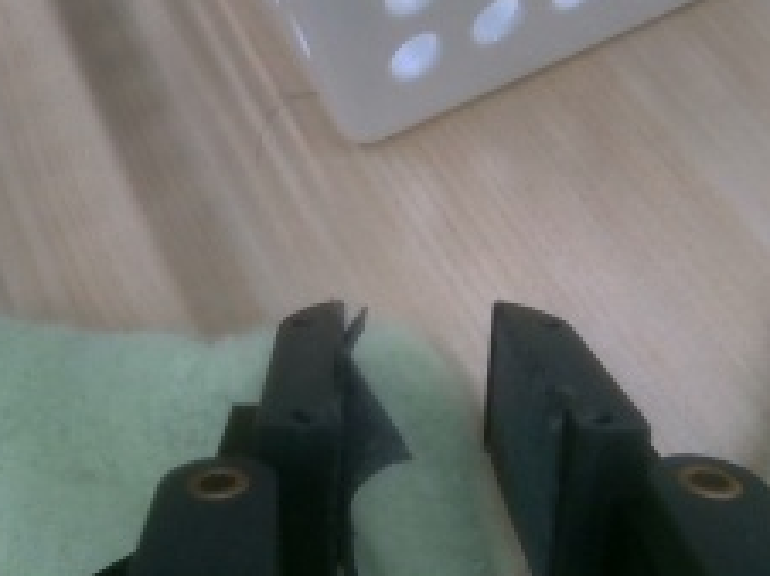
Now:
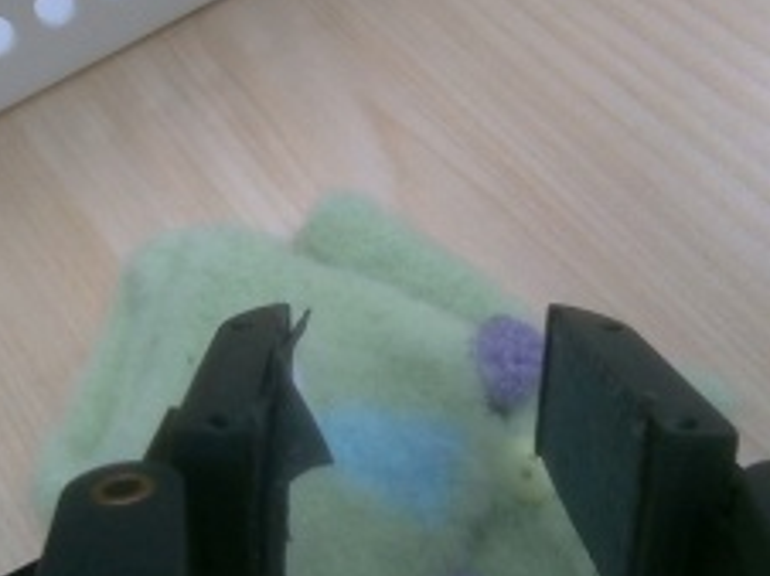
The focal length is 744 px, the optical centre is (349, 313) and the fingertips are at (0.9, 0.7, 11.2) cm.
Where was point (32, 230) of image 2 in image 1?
[646, 203]
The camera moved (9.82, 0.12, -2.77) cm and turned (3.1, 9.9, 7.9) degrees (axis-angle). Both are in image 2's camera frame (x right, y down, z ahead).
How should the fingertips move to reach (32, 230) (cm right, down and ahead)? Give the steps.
Match in image 1: (646, 203)
Lens distortion: small
Corrected for the turn = (646, 203) rotated by (-3.1, -9.9, -7.9) degrees = (490, 219)
Parallax in x = 490 - 32 = 458 px
Pixels from centre = 490 - 349 = 141 px
Depth = (focal length * move right - pixels from centre * move ahead) / parallax = (744 * 9.82 - 141 * (-2.77)) / 458 = (7306.08 - (-390.57)) / 458 = 7696.65 / 458 = 16.8 cm
Right of the camera = (x - centre x) * depth / focal length = (32 - 349) * 16.8 / 744 = -7.2 cm
Down from the camera = (y - centre y) * depth / focal length = (230 - 313) * 16.8 / 744 = -1.9 cm
Offset = (right, down, depth) - fingertips = (-7.2, -1.9, 16.8) - (0.9, 0.7, 11.2) = (-8.1, -2.6, 5.6) cm
Would closing now pinch that exact spot? no
